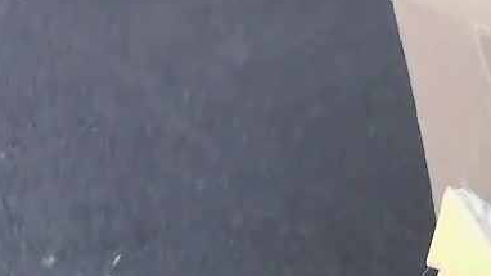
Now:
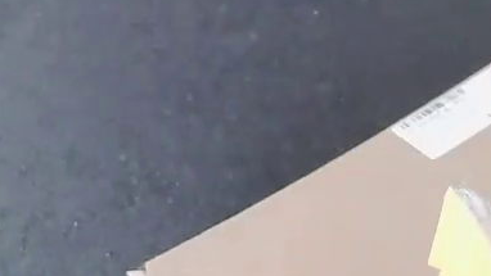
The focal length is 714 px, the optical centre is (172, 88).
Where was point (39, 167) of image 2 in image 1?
[214, 236]
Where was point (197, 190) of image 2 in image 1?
out of view
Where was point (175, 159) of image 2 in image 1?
[380, 273]
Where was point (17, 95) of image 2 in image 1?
[203, 135]
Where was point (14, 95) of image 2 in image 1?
[200, 134]
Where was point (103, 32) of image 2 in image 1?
[328, 97]
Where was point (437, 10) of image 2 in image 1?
out of view
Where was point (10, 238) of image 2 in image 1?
out of view
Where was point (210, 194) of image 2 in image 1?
out of view
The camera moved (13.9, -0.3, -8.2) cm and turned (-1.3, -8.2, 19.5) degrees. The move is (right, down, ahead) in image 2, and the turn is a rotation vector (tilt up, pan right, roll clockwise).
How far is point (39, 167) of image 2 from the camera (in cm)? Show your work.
Same point in image 1: (214, 236)
Lens distortion: small
Corrected for the turn = (214, 236) rotated by (1.3, 8.2, -19.5) degrees = (361, 182)
Disparity in x = 361 - 39 = 322 px
Pixels from centre = 361 - 172 = 189 px
Depth = (focal length * move right - pixels from centre * move ahead) / disparity = (714 * 13.9 - 189 * (-8.2)) / 322 = (9924.6 - (-1549.8)) / 322 = 11474.4 / 322 = 35.6 cm
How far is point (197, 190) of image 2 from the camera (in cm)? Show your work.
Same point in image 1: out of view, so can't triangulate
Depth ≈ 32.8 cm
